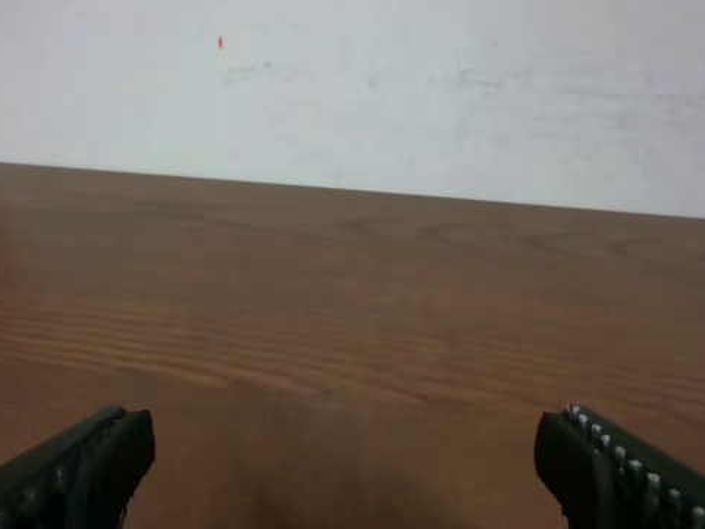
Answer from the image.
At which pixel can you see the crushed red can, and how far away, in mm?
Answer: Not found.
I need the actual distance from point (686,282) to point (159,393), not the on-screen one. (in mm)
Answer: 491 mm.
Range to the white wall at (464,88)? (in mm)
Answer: 546 mm.
